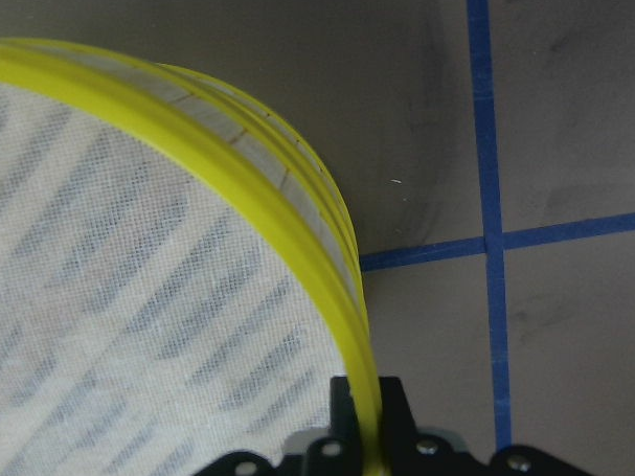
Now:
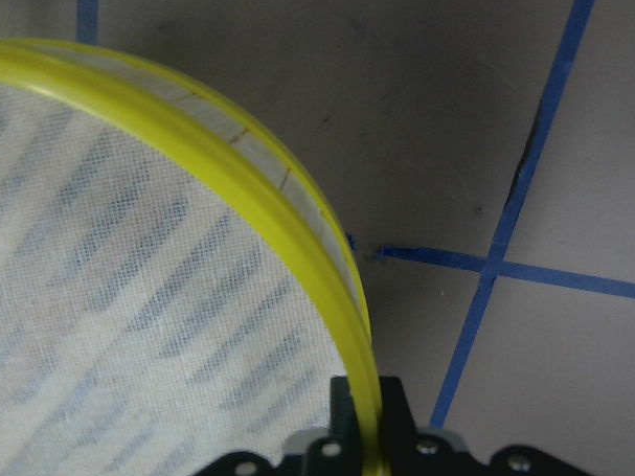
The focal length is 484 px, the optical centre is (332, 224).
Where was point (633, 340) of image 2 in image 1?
out of view
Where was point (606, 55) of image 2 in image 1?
out of view
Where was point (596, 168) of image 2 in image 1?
out of view
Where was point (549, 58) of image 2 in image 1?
out of view
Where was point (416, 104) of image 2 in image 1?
out of view
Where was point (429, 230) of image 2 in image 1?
out of view
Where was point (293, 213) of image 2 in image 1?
moved
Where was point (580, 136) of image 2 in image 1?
out of view
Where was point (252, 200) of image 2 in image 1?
moved
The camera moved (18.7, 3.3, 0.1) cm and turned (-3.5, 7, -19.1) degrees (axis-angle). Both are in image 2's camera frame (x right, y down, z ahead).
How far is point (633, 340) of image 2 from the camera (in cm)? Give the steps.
Match in image 1: out of view, so can't triangulate
Depth ≈ 30.8 cm
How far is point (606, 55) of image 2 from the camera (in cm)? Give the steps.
Match in image 1: out of view, so can't triangulate
Depth ≈ 24.5 cm
